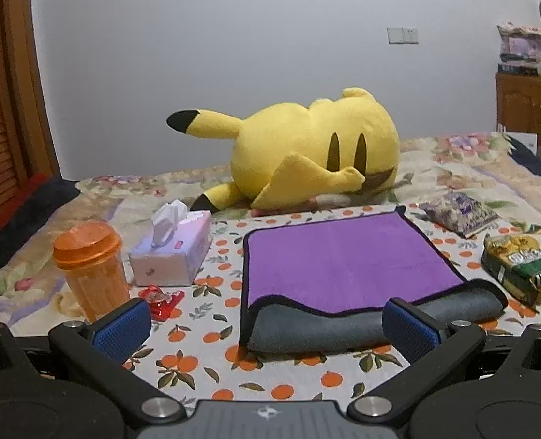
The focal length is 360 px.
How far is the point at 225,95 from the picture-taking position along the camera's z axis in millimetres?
1730

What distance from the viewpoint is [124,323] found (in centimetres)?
11.8

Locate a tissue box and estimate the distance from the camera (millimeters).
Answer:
(173, 251), 486 millimeters

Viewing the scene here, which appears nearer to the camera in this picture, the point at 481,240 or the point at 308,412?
the point at 308,412

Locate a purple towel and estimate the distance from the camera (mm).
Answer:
(342, 260), 519 mm

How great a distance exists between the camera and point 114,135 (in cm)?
178.2

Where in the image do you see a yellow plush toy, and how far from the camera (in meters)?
[313,153], 0.748 meters

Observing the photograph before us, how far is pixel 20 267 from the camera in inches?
22.07

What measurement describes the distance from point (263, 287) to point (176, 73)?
5.012ft

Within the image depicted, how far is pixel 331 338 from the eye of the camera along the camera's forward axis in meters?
0.353

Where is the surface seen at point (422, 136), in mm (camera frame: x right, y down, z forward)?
(833, -457, 1821)

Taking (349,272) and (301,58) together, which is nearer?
(349,272)

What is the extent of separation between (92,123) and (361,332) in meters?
1.869

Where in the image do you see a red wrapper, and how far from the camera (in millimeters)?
(161, 299), 453 millimeters

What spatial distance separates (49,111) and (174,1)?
0.931m

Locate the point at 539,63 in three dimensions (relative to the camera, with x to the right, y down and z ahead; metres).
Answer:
(1.326, -0.766, 1.281)

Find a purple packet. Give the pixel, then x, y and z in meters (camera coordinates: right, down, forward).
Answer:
(459,214), at (0.323, -0.008, 0.558)

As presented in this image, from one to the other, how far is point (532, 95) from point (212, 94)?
5.404ft

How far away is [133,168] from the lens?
1.861m

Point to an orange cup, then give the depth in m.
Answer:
(90, 270), 0.341 m

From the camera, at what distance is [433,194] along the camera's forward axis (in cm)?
76.9

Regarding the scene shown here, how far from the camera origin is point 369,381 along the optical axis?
30.8cm
